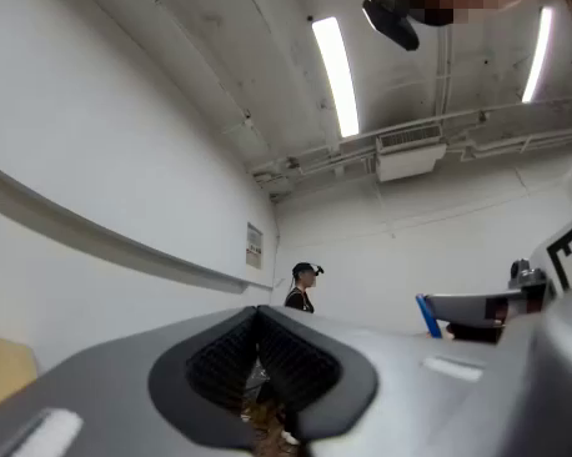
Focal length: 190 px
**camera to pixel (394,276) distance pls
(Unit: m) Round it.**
2.43 meters

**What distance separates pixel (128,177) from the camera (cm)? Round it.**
91 centimeters

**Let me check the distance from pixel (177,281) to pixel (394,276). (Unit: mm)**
2582 millimeters

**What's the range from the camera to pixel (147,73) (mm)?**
1043 millimeters

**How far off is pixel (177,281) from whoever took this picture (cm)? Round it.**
138 centimeters

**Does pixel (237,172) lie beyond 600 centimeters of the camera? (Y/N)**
N

